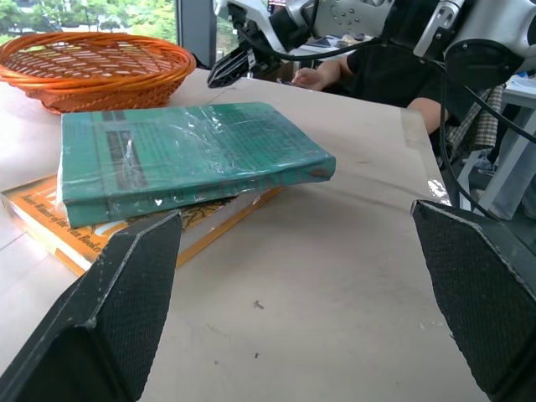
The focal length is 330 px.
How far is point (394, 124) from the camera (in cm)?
57.6
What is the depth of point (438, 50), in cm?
29.6
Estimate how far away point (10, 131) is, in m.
0.416
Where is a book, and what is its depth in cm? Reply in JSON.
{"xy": [135, 162], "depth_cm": 28.2}
